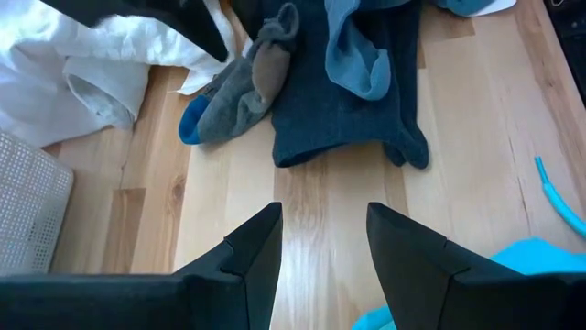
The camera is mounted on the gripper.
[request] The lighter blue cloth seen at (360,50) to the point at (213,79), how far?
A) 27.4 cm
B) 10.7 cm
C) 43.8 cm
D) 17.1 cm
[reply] D
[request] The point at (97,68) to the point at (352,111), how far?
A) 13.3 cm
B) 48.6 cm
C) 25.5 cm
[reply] C
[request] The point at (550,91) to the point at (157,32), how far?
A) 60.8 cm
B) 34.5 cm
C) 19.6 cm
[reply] B
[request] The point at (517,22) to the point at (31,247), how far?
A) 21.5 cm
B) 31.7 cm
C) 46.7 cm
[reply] C
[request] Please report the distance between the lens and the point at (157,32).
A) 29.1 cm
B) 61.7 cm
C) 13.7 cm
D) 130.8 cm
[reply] A
